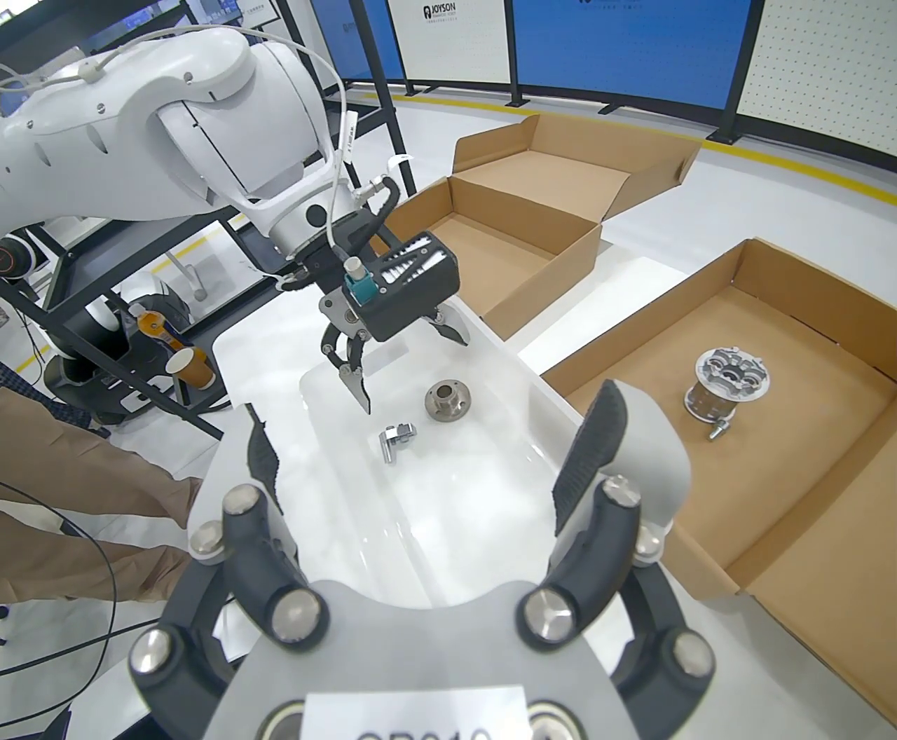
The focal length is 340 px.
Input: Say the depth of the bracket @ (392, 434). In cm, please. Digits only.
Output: 37.7
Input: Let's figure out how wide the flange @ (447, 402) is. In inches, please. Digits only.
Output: 2.2
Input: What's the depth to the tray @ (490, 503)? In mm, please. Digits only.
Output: 325
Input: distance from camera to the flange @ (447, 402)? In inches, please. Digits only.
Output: 15.1
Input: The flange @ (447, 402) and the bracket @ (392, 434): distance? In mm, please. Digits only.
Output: 70
